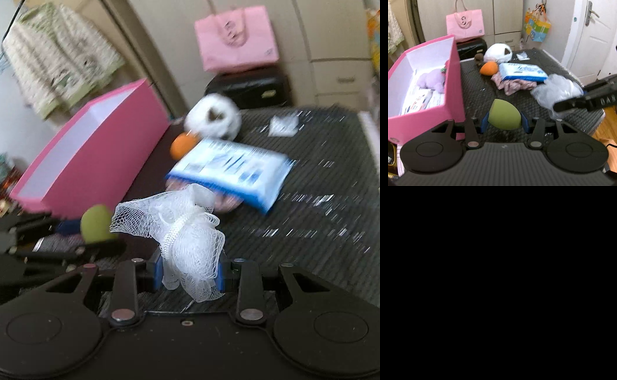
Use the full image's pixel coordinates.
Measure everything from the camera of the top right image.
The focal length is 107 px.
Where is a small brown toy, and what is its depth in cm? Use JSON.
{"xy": [478, 57], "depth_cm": 32.6}
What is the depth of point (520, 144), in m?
0.056
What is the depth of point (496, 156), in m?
0.048
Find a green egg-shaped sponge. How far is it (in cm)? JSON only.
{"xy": [504, 115], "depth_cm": 13.4}
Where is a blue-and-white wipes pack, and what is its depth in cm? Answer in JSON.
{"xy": [522, 70], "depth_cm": 26.0}
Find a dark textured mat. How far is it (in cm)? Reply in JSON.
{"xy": [479, 91], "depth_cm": 26.2}
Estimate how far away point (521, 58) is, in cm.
37.2
